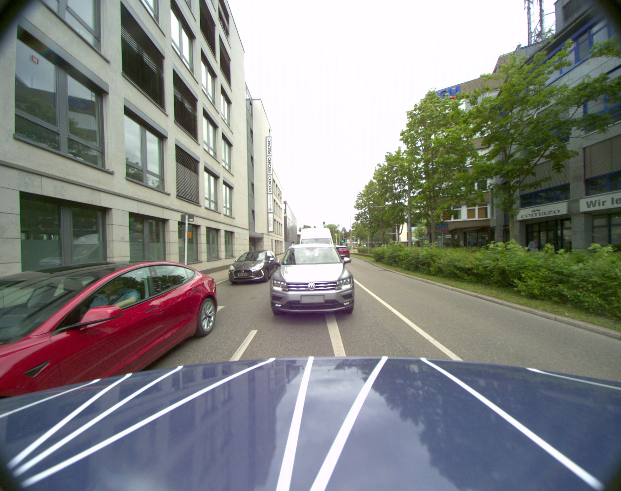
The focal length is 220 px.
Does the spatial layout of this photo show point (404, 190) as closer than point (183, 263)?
No

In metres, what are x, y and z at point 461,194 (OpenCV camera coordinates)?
(11.41, -4.10, 16.66)

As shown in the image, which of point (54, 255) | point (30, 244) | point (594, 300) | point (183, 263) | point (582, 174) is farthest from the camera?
point (582, 174)

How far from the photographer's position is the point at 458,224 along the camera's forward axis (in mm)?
27370

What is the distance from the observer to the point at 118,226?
22.8ft

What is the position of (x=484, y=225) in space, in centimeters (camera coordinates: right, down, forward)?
(2073, -274, 2623)

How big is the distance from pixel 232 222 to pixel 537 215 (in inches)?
841

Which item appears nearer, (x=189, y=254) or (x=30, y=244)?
(x=30, y=244)

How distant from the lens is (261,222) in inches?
1109

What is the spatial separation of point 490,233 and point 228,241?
2929 cm

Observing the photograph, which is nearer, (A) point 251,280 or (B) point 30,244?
(B) point 30,244

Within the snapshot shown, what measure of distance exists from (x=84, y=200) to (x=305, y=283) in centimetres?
653

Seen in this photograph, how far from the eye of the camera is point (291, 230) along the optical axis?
2620 inches

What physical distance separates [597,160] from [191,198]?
71.0ft

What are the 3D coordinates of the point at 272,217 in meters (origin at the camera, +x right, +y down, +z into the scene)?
(-5.53, -4.24, 30.77)

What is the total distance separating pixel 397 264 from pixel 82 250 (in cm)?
1433

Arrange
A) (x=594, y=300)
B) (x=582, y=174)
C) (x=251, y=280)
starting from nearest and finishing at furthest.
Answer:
(x=594, y=300) → (x=251, y=280) → (x=582, y=174)

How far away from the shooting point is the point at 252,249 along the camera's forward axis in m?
24.3

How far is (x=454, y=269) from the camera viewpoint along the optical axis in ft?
27.1

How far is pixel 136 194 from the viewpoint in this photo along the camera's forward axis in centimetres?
768

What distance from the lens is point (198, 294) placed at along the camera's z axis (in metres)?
3.85

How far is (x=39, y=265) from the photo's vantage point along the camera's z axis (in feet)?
16.6

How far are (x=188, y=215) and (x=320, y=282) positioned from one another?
30.6 feet
